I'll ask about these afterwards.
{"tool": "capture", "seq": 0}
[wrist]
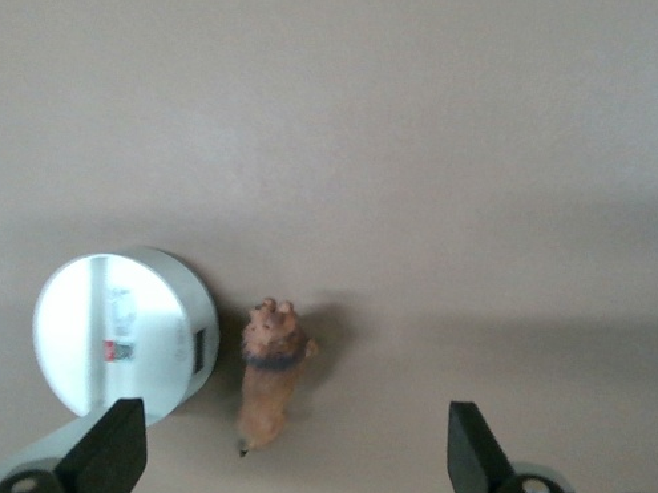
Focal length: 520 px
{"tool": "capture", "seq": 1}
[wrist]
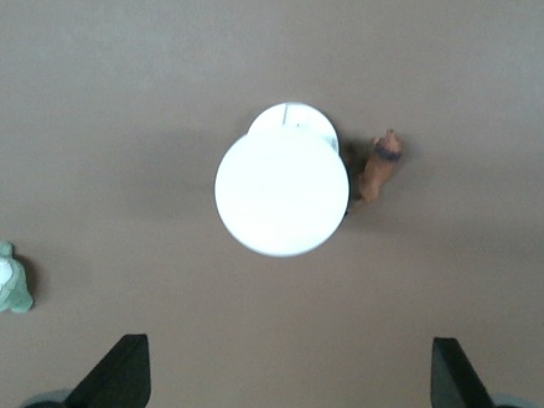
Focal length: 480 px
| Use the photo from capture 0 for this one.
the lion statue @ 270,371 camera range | 28cm |
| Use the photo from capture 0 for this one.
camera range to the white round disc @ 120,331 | 34cm |
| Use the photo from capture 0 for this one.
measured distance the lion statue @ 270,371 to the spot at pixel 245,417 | 5cm |
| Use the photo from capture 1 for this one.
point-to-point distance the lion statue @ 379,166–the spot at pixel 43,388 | 58cm |
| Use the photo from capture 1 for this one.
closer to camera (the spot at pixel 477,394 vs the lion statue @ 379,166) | the spot at pixel 477,394 |
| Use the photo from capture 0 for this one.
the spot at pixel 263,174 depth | 33cm |
